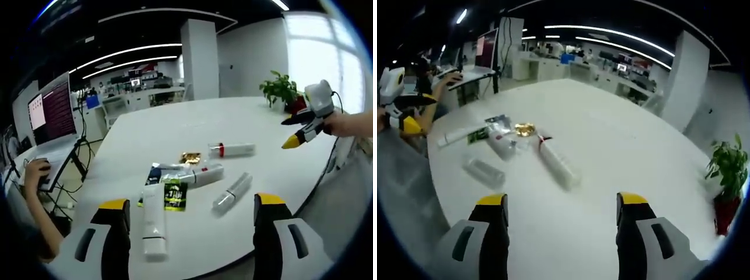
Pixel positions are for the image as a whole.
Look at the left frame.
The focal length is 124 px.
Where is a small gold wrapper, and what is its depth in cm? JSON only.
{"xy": [189, 157], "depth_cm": 41.0}
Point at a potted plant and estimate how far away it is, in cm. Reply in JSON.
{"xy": [280, 90], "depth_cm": 73.0}
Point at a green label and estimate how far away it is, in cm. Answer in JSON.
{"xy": [175, 195], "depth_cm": 27.8}
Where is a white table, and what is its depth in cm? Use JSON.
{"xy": [175, 125], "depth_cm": 67.0}
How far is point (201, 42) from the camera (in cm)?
226.2
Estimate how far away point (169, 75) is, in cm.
546.5
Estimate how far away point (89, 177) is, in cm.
32.8
